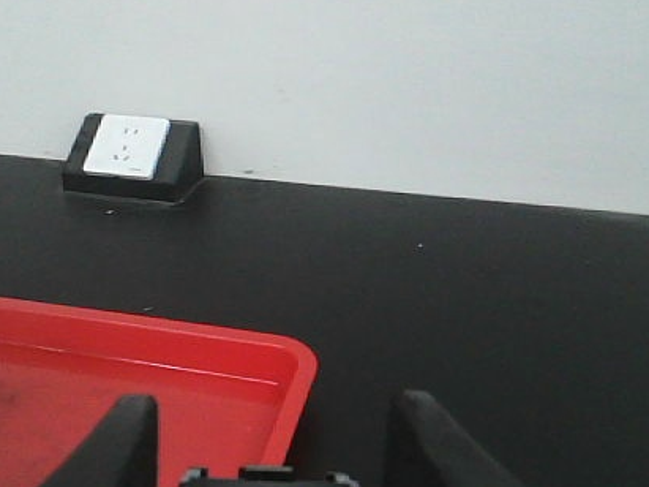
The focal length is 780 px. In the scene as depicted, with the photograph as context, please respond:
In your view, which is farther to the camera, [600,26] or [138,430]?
[600,26]

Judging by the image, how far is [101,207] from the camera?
2.869ft

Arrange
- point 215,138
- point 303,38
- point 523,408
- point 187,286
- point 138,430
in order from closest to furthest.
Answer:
point 138,430 < point 523,408 < point 187,286 < point 303,38 < point 215,138

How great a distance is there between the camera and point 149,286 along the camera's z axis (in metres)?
0.724

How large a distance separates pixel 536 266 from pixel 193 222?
35.7 cm

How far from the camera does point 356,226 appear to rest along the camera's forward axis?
842 mm

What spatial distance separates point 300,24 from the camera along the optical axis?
0.858 meters

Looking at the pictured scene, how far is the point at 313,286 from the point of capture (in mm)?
729

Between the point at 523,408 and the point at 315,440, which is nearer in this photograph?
the point at 315,440

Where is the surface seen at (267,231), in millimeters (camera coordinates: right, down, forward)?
(-61, -13, 828)

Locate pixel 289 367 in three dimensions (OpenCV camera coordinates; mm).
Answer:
(-26, 93, 582)

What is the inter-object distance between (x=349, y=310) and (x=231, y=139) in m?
0.337

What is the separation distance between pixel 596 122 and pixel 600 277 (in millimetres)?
184

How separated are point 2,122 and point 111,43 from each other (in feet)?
0.669

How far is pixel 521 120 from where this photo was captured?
859 millimetres

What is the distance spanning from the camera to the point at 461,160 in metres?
0.893

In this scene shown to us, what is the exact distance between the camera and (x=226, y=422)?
1.826ft

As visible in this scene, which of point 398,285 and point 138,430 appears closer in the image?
point 138,430

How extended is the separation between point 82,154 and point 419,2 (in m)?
0.420

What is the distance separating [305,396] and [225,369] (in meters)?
0.092

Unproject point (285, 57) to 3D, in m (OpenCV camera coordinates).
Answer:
(-0.045, -0.209, 0.880)

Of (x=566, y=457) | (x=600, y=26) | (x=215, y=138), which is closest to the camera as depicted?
(x=566, y=457)

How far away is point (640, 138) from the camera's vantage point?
844 millimetres
